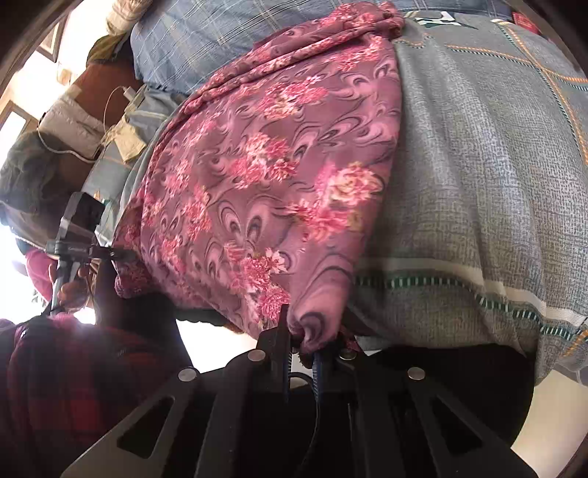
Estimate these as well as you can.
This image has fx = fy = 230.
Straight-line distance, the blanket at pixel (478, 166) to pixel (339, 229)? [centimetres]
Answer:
About 8.6 centimeters.
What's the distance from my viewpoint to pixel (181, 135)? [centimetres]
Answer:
About 30.9 centimeters.
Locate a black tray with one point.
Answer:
This photo doesn't show any black tray.
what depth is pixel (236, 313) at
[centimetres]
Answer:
About 19.4 centimeters.
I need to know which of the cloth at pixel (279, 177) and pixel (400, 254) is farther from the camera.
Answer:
The cloth at pixel (279, 177).
